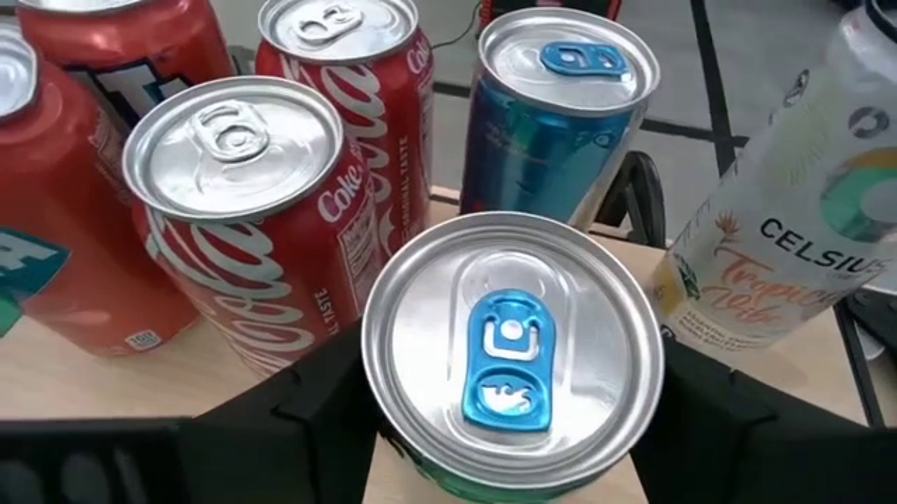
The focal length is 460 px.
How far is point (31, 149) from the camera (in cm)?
12.5
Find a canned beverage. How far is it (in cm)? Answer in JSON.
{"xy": [512, 349], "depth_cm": 7.9}
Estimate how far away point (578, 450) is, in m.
0.070
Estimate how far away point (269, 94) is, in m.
0.130
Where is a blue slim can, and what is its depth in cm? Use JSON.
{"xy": [562, 114], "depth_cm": 11.8}
